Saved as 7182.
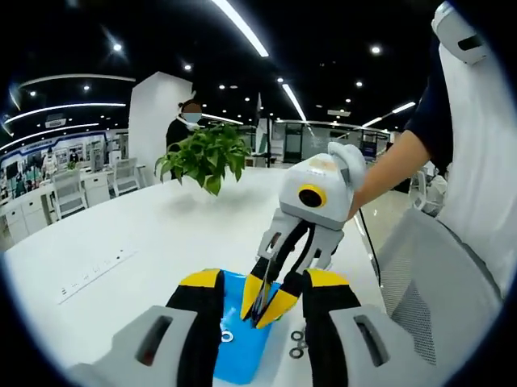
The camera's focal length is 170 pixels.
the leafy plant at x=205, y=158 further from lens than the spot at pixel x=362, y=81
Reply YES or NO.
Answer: NO
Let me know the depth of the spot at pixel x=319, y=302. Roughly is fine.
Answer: Looking through the camera, the spot at pixel x=319, y=302 is about 7 centimeters away.
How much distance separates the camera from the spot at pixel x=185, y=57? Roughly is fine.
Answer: Relative to the camera, the spot at pixel x=185, y=57 sits at a depth of 223 centimeters.
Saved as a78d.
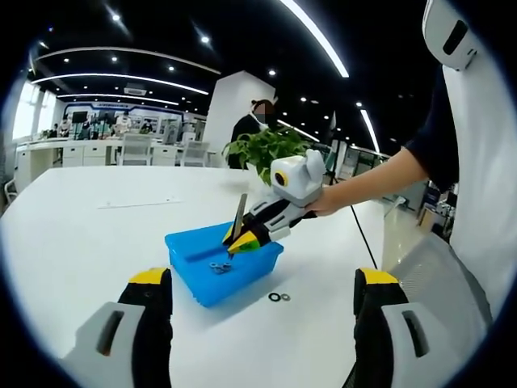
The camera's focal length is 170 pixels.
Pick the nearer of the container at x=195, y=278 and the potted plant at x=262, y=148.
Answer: For the container at x=195, y=278 versus the potted plant at x=262, y=148, closer to the camera is the container.
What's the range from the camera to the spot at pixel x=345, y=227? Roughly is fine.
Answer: The camera sees the spot at pixel x=345, y=227 at a depth of 60 centimeters.
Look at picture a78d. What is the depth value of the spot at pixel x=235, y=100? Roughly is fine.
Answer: The image puts the spot at pixel x=235, y=100 at a depth of 303 centimeters.
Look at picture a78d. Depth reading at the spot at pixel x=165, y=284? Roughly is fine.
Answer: The range from the camera to the spot at pixel x=165, y=284 is 8 centimeters.
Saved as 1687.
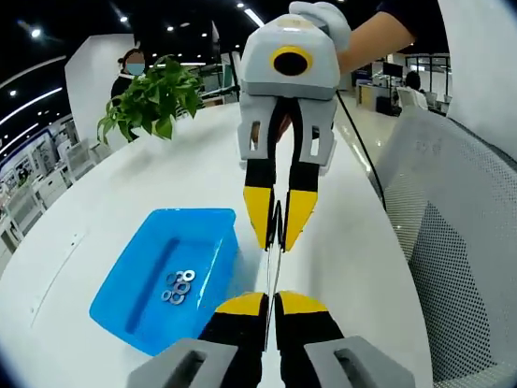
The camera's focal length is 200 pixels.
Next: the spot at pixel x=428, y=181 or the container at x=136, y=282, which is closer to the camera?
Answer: Depth-wise, of the spot at pixel x=428, y=181 and the container at x=136, y=282, the nearer is the container at x=136, y=282.
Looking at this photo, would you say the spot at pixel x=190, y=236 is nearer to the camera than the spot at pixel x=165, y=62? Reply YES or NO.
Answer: YES
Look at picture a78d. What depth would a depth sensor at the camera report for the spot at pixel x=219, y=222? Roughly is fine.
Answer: The spot at pixel x=219, y=222 lies at roughly 43 centimeters from the camera.
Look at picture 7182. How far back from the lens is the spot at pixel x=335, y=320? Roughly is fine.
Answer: Measured from the camera, the spot at pixel x=335, y=320 is 5 centimeters away.
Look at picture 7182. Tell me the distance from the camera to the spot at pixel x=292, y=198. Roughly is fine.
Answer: The distance from the camera to the spot at pixel x=292, y=198 is 17 centimeters.
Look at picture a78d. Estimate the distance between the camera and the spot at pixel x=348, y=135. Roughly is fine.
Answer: The camera sees the spot at pixel x=348, y=135 at a depth of 485 centimeters.
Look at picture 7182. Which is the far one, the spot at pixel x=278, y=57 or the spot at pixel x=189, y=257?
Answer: Out of the spot at pixel x=278, y=57 and the spot at pixel x=189, y=257, the one further from the camera is the spot at pixel x=278, y=57.
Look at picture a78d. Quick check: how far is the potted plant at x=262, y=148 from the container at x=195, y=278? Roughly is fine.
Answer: A straight line from the potted plant at x=262, y=148 to the container at x=195, y=278 would be 62 centimeters long.
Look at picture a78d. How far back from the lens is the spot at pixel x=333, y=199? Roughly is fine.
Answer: By my estimate, the spot at pixel x=333, y=199 is 28 centimeters from the camera.
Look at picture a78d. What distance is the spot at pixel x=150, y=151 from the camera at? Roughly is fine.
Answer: The distance between the camera and the spot at pixel x=150, y=151 comes out to 212 centimeters.
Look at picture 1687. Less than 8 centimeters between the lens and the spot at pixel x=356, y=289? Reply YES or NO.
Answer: NO
